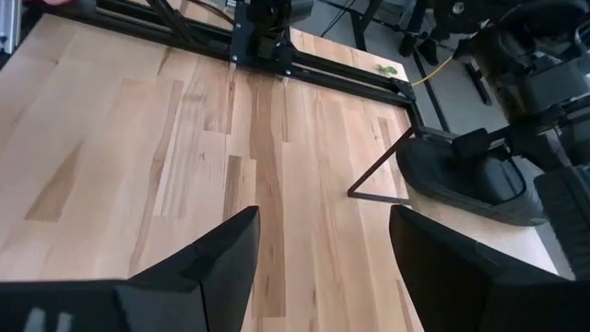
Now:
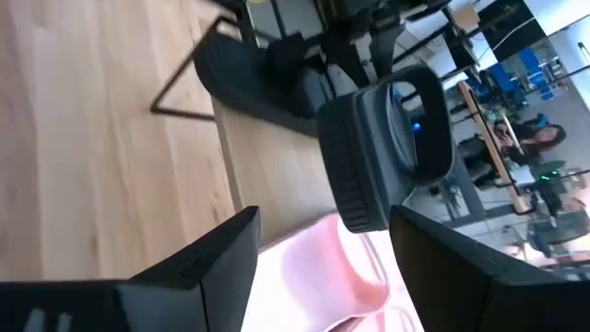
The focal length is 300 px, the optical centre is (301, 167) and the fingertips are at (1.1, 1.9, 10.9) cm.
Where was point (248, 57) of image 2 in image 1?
[433, 152]
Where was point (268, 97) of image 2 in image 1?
[456, 186]
